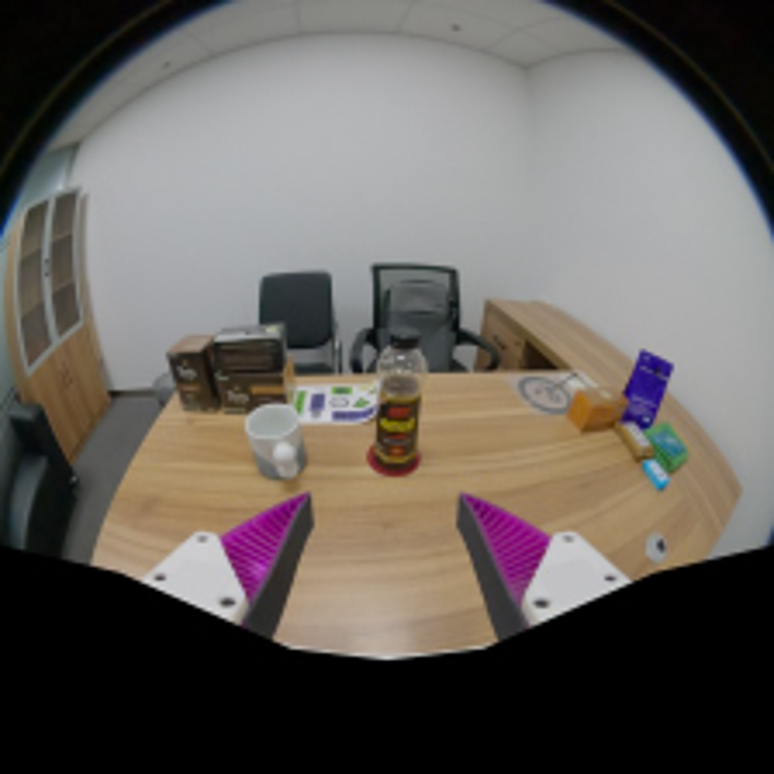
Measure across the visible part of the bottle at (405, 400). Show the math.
True size ≈ 5.3 cm
Endpoints: (382, 399), (420, 402)
Size in the image = sqrt((420 - 382)^2 + (402 - 399)^2) = 38 px
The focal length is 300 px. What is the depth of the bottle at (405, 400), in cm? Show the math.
Distance from the camera = focal length * true size / size in the image = 300 * 5.3 / 38 = 41.8 cm
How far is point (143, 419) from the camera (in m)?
1.54
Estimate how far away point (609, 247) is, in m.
1.03
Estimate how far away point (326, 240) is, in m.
1.52
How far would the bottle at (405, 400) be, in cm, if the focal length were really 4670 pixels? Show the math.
Distance from the camera = focal length * true size / size in the image = 4670 * 5.3 / 38 = 651.3 cm
